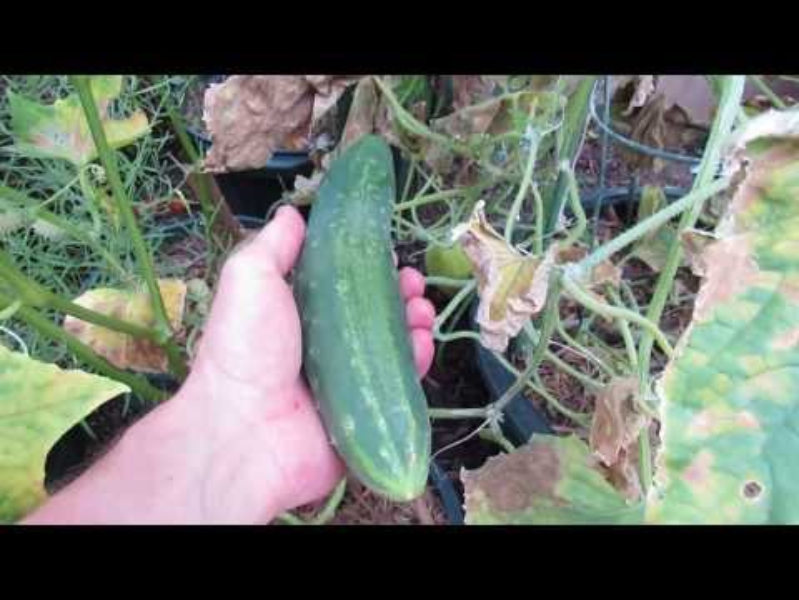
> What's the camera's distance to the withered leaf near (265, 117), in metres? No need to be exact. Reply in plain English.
In this image, the depth of the withered leaf near (265, 117) is roughly 0.90 metres.
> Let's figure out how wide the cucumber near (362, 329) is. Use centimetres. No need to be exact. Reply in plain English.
Edge to edge, the cucumber near (362, 329) spans 6 centimetres.
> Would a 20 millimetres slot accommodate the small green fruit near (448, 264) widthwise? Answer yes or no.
no
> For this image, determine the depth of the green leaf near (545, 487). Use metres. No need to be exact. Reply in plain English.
The camera sees the green leaf near (545, 487) at a depth of 0.75 metres.
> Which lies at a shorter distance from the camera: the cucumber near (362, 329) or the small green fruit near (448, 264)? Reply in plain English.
Of the small green fruit near (448, 264) and the cucumber near (362, 329), the one nearer the lens is the cucumber.
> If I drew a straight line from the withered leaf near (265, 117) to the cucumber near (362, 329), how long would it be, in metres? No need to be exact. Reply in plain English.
The real-world distance between the withered leaf near (265, 117) and the cucumber near (362, 329) is approximately 0.20 metres.
